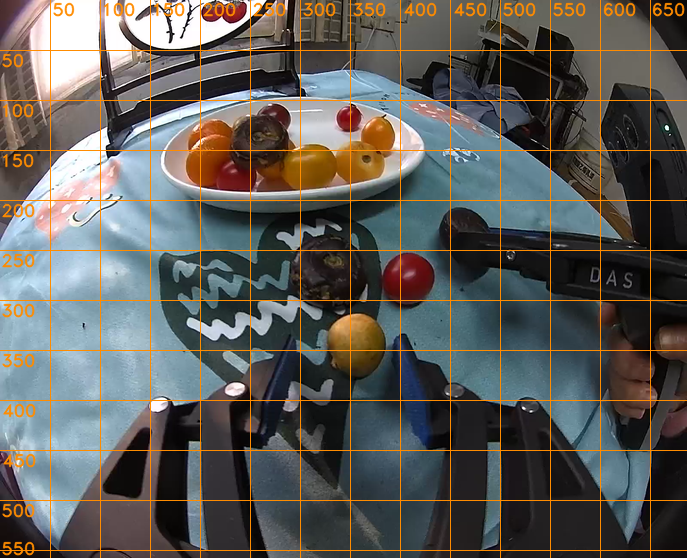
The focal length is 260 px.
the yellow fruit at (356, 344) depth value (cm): 11.0
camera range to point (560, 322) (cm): 14.1
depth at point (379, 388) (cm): 11.7
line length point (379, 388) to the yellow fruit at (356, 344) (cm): 2.8
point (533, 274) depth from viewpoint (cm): 9.7
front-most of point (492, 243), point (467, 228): point (492, 243)
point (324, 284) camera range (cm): 13.2
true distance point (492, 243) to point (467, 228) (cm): 3.1
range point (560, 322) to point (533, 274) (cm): 9.1
